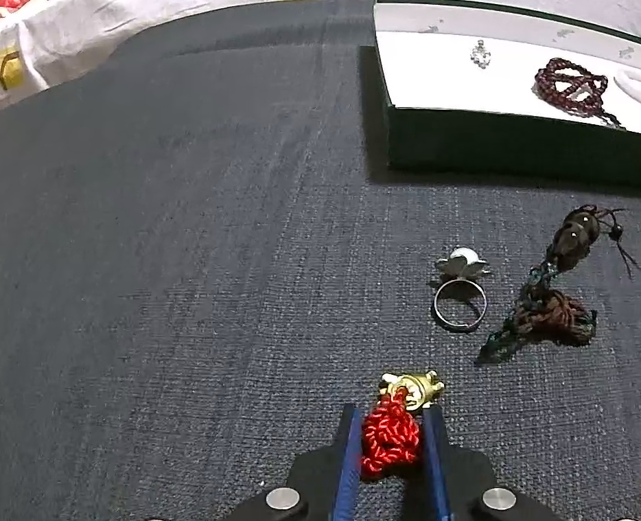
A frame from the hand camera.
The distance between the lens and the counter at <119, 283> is 171 millimeters.
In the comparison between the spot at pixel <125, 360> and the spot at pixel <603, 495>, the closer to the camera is the spot at pixel <603, 495>.
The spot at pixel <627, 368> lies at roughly 123 millimeters from the camera.
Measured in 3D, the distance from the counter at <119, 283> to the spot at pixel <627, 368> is 210 millimeters.
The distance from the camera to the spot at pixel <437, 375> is 131 millimeters.
